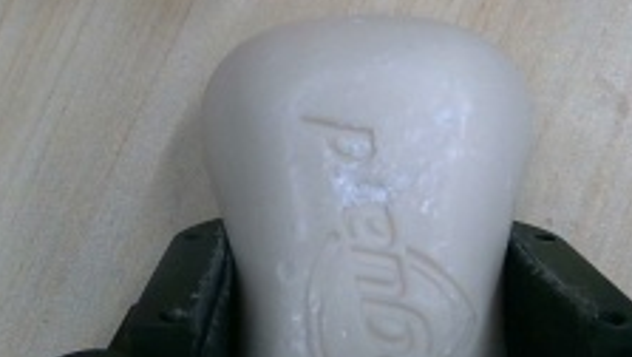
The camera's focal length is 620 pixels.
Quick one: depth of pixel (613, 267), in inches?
4.4 in

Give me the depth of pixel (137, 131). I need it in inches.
4.6 in

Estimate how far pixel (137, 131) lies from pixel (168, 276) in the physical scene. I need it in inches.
1.8 in

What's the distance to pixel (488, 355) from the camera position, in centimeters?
7.5 cm

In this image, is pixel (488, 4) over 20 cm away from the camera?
nope

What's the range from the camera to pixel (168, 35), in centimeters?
12.0 cm

